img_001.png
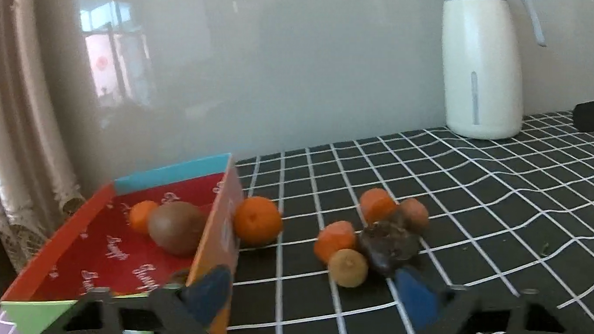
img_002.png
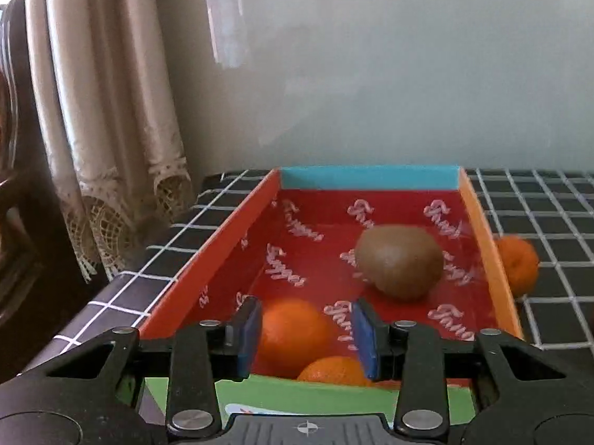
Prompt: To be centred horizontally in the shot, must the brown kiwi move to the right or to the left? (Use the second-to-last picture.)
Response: right

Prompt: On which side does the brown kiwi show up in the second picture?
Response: right

